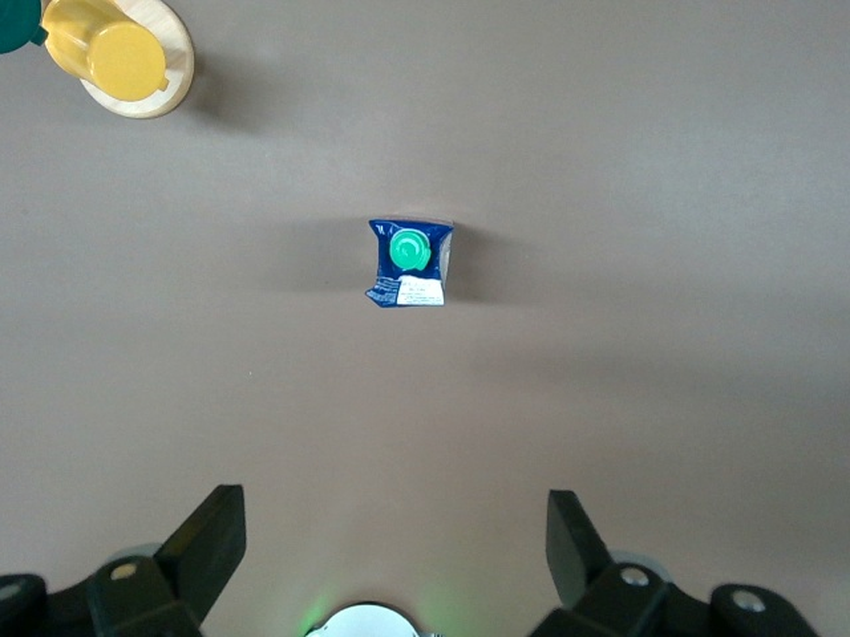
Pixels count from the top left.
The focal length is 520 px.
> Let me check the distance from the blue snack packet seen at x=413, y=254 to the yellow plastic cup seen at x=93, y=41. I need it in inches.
Roughly 12.6 inches.
